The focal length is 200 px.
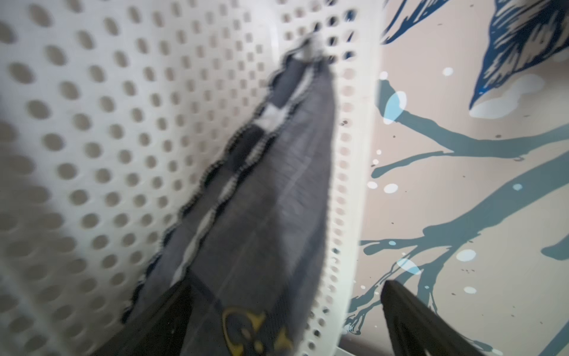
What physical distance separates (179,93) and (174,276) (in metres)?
0.09

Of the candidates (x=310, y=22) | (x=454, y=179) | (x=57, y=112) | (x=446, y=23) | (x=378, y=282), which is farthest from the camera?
(x=378, y=282)

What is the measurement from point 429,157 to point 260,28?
201 millimetres

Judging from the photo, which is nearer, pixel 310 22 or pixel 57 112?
pixel 57 112

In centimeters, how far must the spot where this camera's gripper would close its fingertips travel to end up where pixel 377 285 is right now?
26.4

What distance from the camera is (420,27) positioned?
178mm

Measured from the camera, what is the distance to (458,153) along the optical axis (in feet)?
0.65

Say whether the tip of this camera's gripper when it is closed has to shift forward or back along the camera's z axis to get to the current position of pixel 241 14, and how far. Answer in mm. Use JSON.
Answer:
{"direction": "forward", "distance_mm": 24}

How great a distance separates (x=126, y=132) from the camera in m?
0.09

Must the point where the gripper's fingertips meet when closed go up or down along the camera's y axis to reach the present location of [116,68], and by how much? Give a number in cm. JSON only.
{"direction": "up", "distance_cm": 9.1}

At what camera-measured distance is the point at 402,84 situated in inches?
7.81

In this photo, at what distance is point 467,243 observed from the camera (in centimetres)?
22.3

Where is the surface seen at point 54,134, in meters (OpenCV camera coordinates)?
(-0.080, -0.014, 0.069)

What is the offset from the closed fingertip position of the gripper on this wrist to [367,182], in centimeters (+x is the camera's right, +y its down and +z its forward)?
(10.4, -4.3, 15.3)

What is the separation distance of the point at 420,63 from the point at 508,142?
0.10 metres

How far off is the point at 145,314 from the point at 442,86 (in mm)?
261

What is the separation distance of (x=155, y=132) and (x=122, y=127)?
1.3 cm

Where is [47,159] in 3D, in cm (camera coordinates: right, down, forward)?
(-8.2, -0.6, 6.9)

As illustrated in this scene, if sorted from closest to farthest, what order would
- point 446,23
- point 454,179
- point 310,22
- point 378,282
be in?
point 310,22 < point 446,23 < point 454,179 < point 378,282

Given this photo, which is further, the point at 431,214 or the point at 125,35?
the point at 431,214

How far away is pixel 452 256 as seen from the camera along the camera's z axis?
235mm

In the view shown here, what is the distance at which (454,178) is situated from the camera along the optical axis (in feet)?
0.68

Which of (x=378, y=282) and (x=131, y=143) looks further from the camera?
(x=378, y=282)

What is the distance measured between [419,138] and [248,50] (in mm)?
188

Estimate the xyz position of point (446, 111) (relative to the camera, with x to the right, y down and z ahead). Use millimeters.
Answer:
(156, -59, 192)

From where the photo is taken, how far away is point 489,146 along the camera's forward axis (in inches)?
7.35

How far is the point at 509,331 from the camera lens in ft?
0.77
